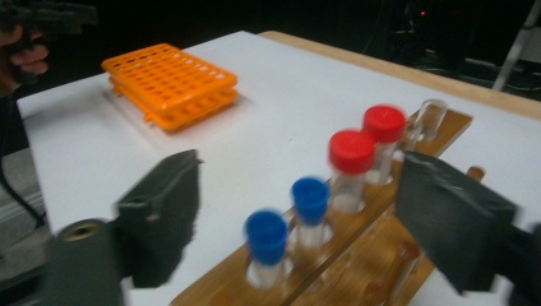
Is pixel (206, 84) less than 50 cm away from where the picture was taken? yes
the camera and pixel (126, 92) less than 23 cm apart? no
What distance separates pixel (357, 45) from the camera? 156.4 cm
